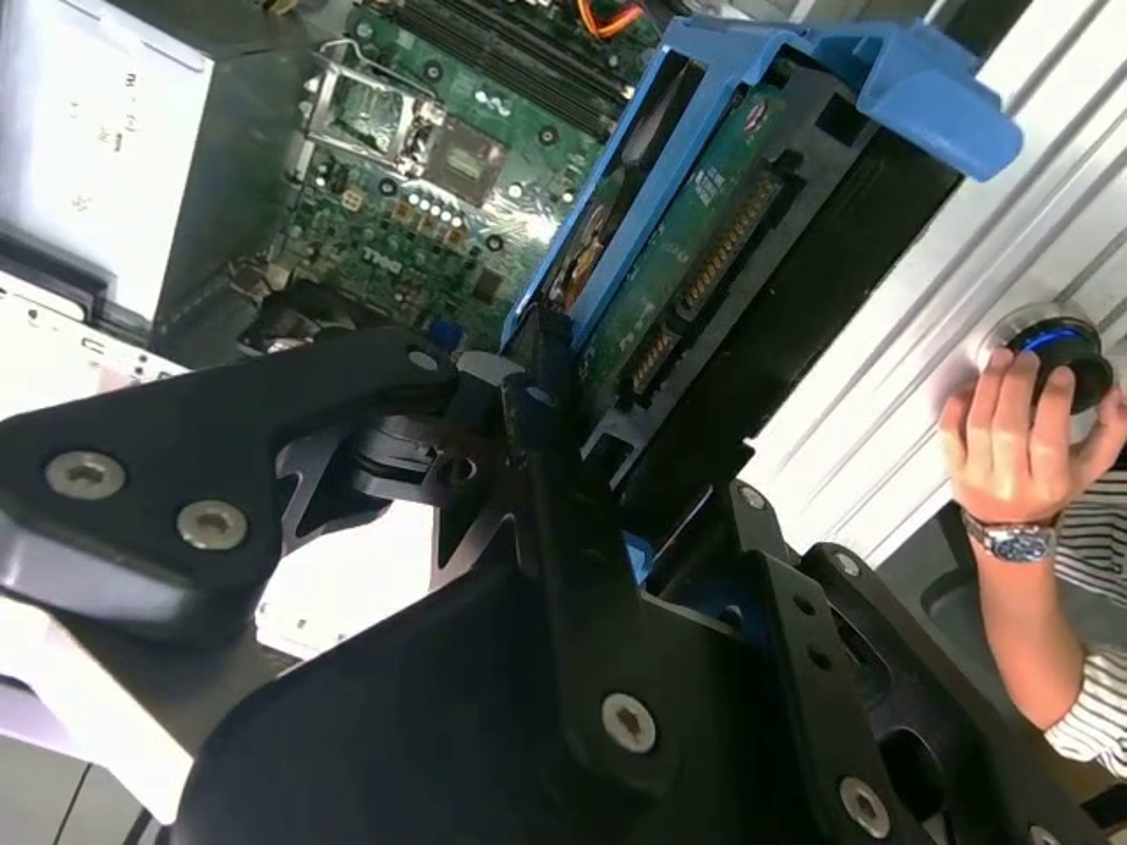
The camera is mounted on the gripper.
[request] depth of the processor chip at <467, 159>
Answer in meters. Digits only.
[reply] 0.424
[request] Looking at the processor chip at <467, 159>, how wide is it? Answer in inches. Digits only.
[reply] 1.6
